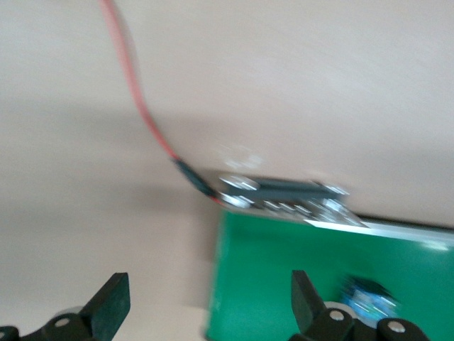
the green tray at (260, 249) lateral position vs fingertips	0.04 meters to the right.
the green tray approach depth from the jaw tips	0.09 meters.
